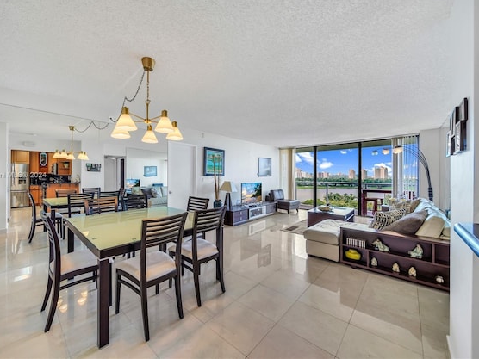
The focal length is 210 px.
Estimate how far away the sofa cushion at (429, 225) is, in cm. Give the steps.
Edges: (415, 235), (444, 220)
Actual span ≈ 39.1 cm
Span in pixels = √((444 − 415)² + (235 − 220)²) = 33 px
Distance from the camera = focal length × actual span ÷ span in pixels = 210 × 39.1 ÷ 33 = 248.8 cm
